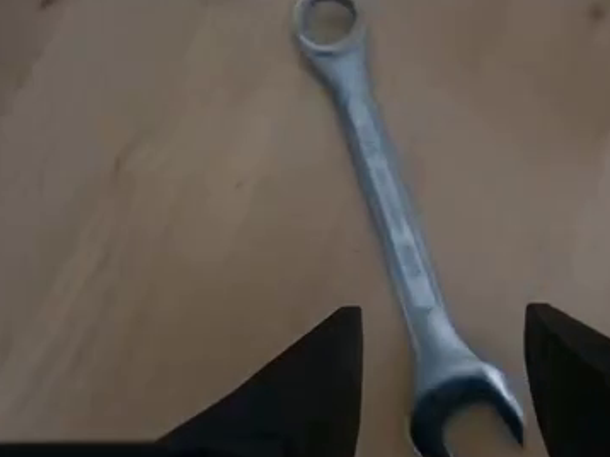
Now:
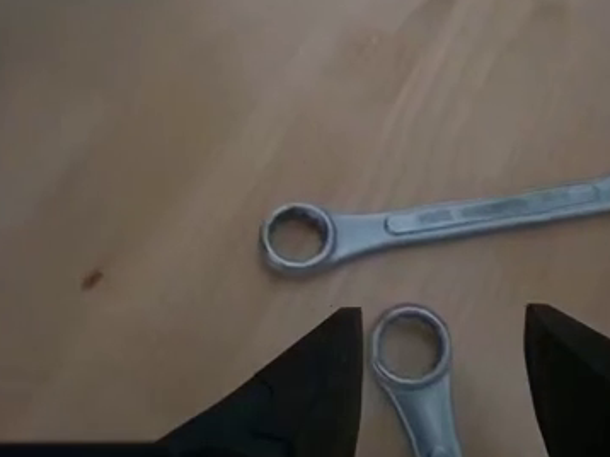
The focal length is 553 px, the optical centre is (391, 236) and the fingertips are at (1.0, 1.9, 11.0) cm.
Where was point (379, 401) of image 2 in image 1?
[304, 74]
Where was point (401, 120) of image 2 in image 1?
out of view
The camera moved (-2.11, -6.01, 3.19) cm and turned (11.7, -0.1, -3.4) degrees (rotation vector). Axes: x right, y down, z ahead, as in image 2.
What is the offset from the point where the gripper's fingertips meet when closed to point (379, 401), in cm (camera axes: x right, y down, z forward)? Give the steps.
Same point in image 1: (304, 74)
Lens distortion: small
Corrected for the turn = (304, 74) rotated by (-11.7, 0.1, 3.4) degrees = (314, 187)
Parallax in y = 187 − 401 = -214 px
Pixels from centre = 187 − 236 = -49 px
Depth = (focal length × move down − pixels from centre × move ahead) / parallax = (553 × (-6.01) − (-49) × 3.19) / (-214) = (-3323.53 − (-156.31)) / (-214) = -3167.22 / (-214) = 14.8 cm
Right of the camera = (x − centre x) × depth / focal length = (379 − 391) × 14.8 / 553 = -0.3 cm
Down from the camera = (y − centre y) × depth / focal length = (401 − 236) × 14.8 / 553 = 4.4 cm
Offset = (right, down, depth) − fingertips = (-0.3, 4.4, 14.8) − (1.0, 1.9, 11.0) = (-1.3, 2.5, 3.8) cm
Is that point where the fingertips would close? no
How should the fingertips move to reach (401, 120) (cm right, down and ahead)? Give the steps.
Same point in image 1: out of view, so can't triangulate
Depth ≈ 18.4 cm
Right of the camera = (x − centre x) × depth / focal length = (401 − 391) × 18.4 / 553 = 0.3 cm
Down from the camera = (y − centre y) × depth / focal length = (120 − 236) × 18.4 / 553 = -3.9 cm
Offset = (right, down, depth) − fingertips = (0.3, -3.9, 18.4) − (1.0, 1.9, 11.0) = (-0.7, -5.8, 7.4) cm
Is that point where the fingertips would close? no
